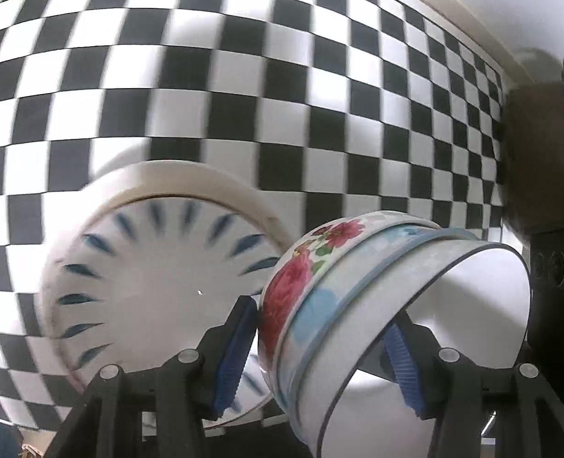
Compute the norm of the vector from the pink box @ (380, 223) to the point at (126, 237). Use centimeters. no pink box in view
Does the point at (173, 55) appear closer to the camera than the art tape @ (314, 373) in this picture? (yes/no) not in frame
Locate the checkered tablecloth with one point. (270, 74)
